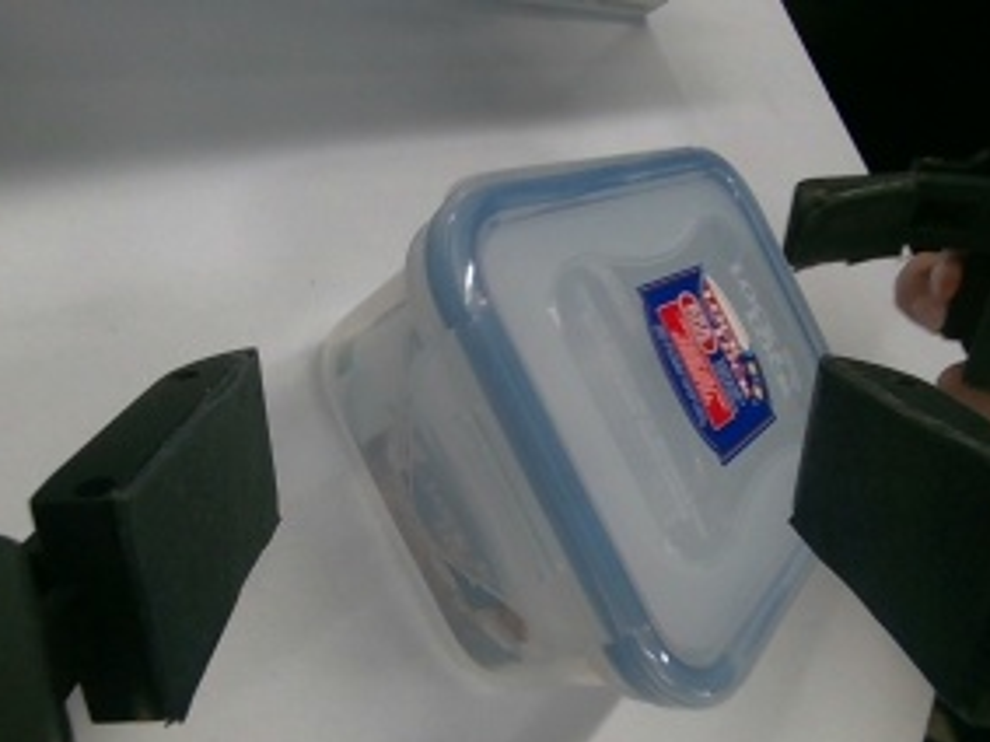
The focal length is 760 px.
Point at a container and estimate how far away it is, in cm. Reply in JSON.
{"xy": [585, 404], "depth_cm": 12.0}
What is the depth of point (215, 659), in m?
0.119
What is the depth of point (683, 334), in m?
0.145
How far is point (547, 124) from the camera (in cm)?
23.9
